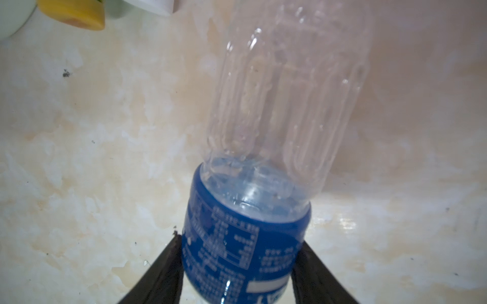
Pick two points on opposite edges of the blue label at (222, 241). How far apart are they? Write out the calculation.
Actual size ≈ 4.9 cm
Opposite edges: (183, 227), (292, 267)
Size in the image = √((292 − 183)² + (267 − 227)²) = 116 px
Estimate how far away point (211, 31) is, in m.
0.116
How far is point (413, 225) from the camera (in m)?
0.109
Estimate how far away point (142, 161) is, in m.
0.149
